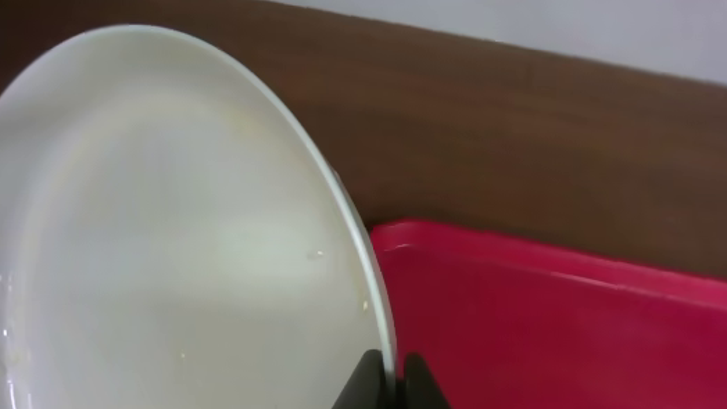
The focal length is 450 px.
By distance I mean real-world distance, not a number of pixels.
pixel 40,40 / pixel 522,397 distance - 0.556m
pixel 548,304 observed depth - 0.313m
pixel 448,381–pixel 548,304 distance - 0.095m
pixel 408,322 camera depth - 0.301m
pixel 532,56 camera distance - 0.510m
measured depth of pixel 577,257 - 0.323m
